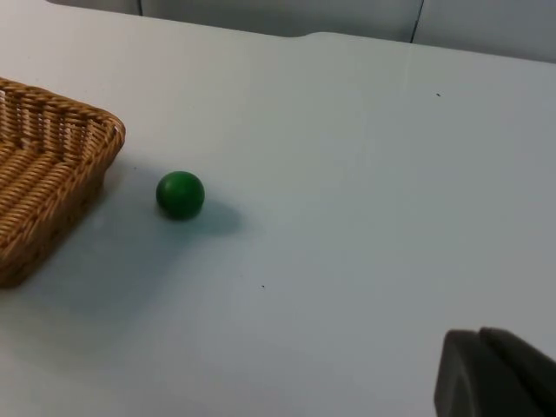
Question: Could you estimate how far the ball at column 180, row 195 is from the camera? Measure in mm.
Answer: The ball at column 180, row 195 sits about 479 mm away.

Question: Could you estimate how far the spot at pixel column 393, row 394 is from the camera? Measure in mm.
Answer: The spot at pixel column 393, row 394 sits about 404 mm away.

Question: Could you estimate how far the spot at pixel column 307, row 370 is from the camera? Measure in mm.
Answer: The spot at pixel column 307, row 370 sits about 412 mm away.

